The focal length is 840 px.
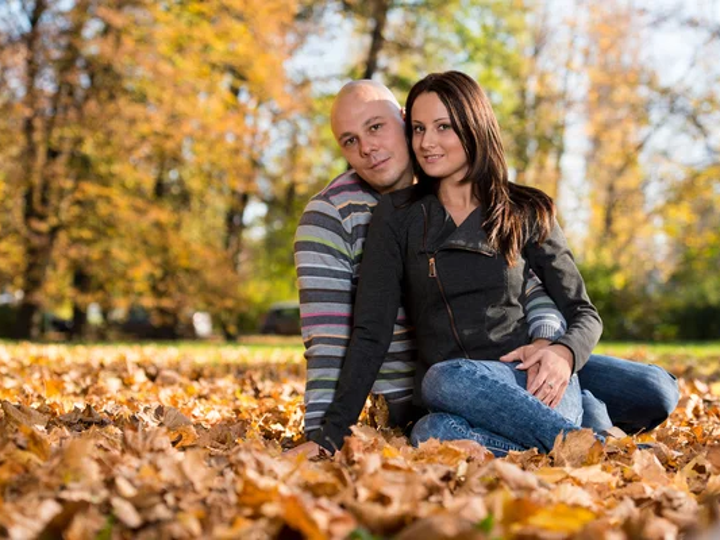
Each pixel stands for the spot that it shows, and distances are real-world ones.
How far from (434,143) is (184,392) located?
7.61 ft

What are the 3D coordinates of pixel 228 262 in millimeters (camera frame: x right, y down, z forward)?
(-2415, -137, 15538)

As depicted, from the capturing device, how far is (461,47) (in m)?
17.7

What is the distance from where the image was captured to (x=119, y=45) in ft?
44.3

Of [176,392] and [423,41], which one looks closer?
[176,392]

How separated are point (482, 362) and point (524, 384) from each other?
19cm

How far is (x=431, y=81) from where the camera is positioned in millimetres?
3224

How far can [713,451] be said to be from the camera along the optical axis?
8.66 ft

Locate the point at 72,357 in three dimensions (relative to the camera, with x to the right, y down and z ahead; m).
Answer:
(-2.31, 0.70, 6.77)

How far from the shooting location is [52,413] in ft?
11.0

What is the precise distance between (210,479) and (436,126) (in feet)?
5.65

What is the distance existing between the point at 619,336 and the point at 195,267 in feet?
30.2

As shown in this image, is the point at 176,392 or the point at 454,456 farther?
the point at 176,392

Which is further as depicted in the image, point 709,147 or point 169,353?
point 709,147

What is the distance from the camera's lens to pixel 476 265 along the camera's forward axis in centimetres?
310

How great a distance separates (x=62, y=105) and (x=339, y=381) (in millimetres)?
12001

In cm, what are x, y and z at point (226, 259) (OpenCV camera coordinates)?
(-244, -19, 1539)

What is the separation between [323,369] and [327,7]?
47.4 feet

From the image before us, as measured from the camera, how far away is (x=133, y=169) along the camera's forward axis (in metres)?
14.1

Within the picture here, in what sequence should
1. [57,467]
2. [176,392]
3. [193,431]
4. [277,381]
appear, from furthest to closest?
[277,381] > [176,392] > [193,431] > [57,467]

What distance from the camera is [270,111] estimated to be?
1788cm

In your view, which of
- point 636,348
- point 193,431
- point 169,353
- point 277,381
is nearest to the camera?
point 193,431

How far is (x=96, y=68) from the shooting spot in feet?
44.7
